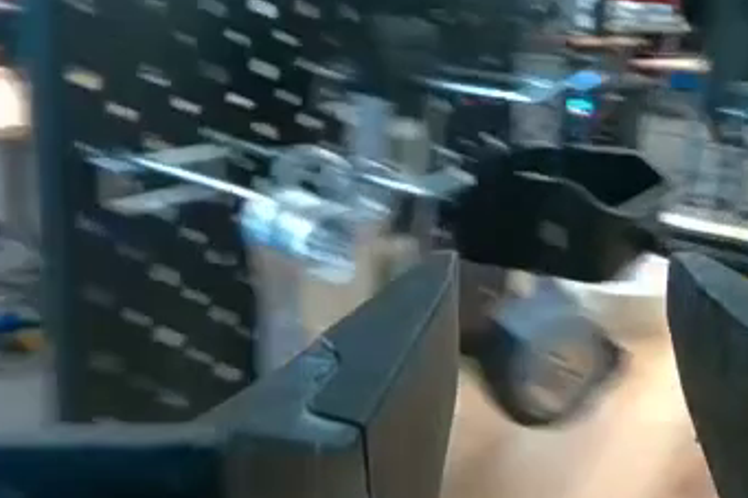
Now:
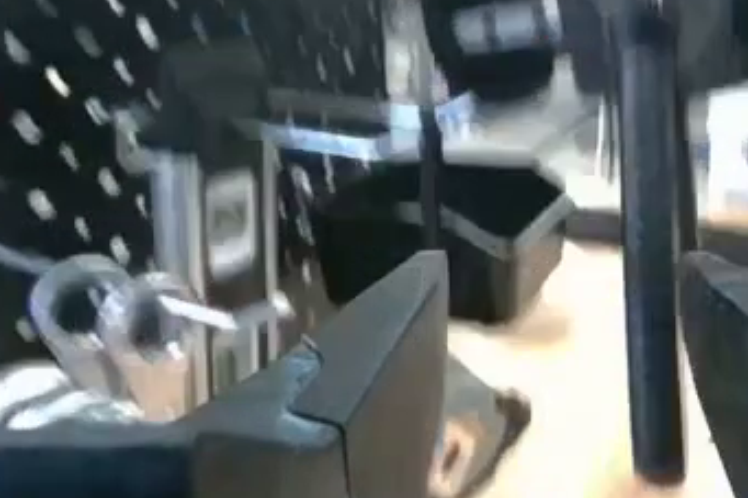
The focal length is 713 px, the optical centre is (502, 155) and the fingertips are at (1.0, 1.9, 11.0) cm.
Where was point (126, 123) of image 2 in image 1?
[329, 75]
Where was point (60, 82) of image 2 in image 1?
[290, 38]
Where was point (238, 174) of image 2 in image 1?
[409, 121]
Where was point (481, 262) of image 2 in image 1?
[589, 220]
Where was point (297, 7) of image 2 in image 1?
[460, 5]
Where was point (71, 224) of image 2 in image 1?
[291, 142]
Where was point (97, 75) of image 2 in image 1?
[313, 38]
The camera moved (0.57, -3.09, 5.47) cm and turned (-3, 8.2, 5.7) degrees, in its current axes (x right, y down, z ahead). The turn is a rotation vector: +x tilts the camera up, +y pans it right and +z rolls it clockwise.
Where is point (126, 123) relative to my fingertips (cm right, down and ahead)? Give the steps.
In image 1: (329, 75)
Lens distortion: small
Without the rotation = (329, 75) rotated by (3, -8.2, -5.7) degrees = (205, 56)
Shift in x = 205 - 126 = 79 px
Pixels from centre = 205 - 502 = -297 px
Depth = (focal length * move right - pixels from centre * move ahead) / shift = (713 * 0.57 - (-297) * 5.47) / 79 = (406.41 - (-1624.59)) / 79 = 2031 / 79 = 25.7 cm
Right of the camera ≈ -13.7 cm
Down from the camera ≈ -1.2 cm
From the fingertips = (right, down, depth) - fingertips = (-13.7, -1.2, 25.7) - (1.0, 1.9, 11.0) = (-14.7, -3.1, 14.7) cm
Between the fingers? no
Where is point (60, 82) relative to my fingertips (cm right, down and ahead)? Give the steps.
In image 1: (290, 38)
Lens distortion: small
Without the rotation = (290, 38) rotated by (3, -8.2, -5.7) degrees = (157, 20)
Shift in x = 157 - 60 = 97 px
Pixels from centre = 157 - 502 = -345 px
Depth = (focal length * move right - pixels from centre * move ahead) / shift = (713 * 0.57 - (-345) * 5.47) / 97 = (406.41 - (-1887.15)) / 97 = 2293.56 / 97 = 23.6 cm
Right of the camera ≈ -14.8 cm
Down from the camera ≈ -2.5 cm
From the fingertips = (right, down, depth) - fingertips = (-14.8, -2.5, 23.6) - (1.0, 1.9, 11.0) = (-15.8, -4.4, 12.6) cm
Between the fingers? no
